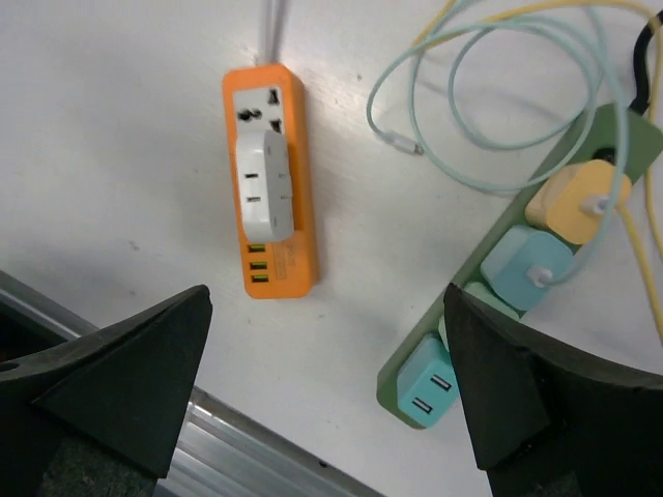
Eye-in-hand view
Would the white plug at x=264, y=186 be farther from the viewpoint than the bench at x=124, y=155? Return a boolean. false
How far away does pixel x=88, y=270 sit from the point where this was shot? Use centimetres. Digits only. 34.4
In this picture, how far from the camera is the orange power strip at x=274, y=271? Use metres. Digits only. 0.286
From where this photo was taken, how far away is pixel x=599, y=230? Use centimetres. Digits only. 21.0
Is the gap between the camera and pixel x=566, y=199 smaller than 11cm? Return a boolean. false
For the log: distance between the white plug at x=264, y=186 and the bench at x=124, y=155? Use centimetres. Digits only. 17.2
